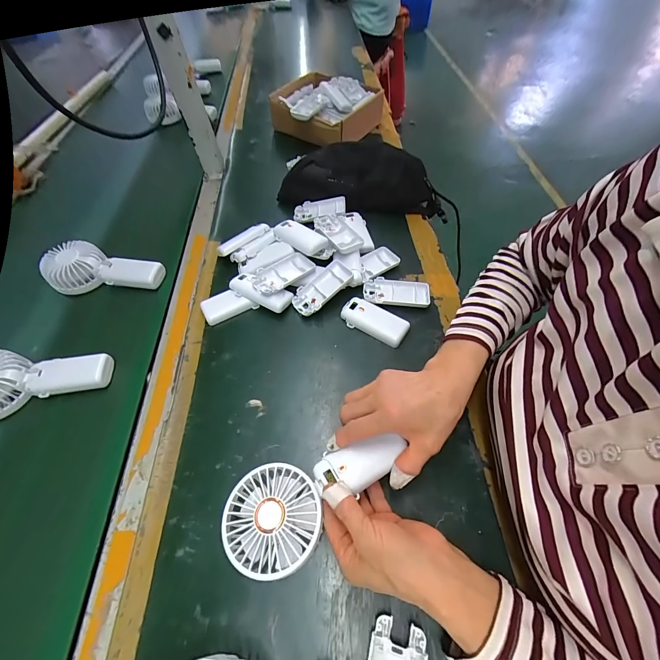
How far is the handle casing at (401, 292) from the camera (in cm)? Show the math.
Edge pixels: (362, 289), (430, 295)
Real size ≈ 10.0 cm
Size in pixels = √((430 - 362)² + (295 - 289)²) = 68 px
Focal length ≈ 310 px
Depth = focal length × real size / size in pixels = 310 × 10.0 / 68 = 45.6 cm
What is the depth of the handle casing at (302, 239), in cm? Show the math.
Edge pixels: (275, 226), (331, 254)
Real size ≈ 10.0 cm
Size in pixels = √((331 - 275)² + (254 - 226)²) = 63 px
Depth = focal length × real size / size in pixels = 310 × 10.0 / 63 = 49.2 cm
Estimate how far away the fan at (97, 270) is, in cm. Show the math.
Edge pixels: (40, 274), (164, 266)
Real size ≈ 19.5 cm
Size in pixels = √((164 - 40)² + (274 - 266)²) = 124 px
Depth = focal length × real size / size in pixels = 310 × 19.5 / 124 = 48.8 cm
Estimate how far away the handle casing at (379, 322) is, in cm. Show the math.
Edge pixels: (342, 307), (405, 336)
Real size ≈ 9.6 cm
Size in pixels = √((405 - 342)² + (336 - 307)²) = 69 px
Depth = focal length × real size / size in pixels = 310 × 9.6 / 69 = 43.1 cm
